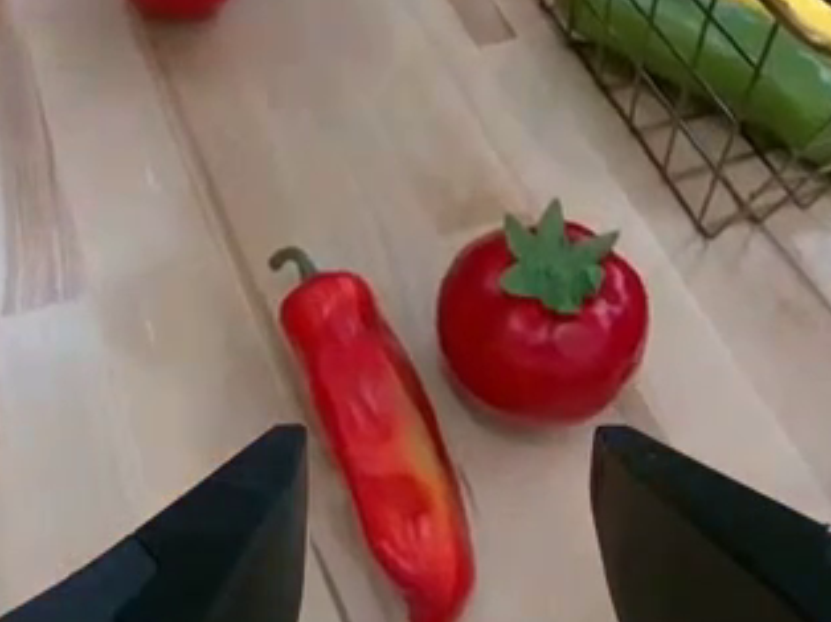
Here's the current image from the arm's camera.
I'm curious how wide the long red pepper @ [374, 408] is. About 3.4 cm.
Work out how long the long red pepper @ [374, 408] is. I'd guess 12.1 cm.
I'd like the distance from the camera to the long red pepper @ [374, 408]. About 26.9 cm from the camera.
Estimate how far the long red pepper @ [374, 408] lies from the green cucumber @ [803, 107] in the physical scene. Around 23.1 cm.
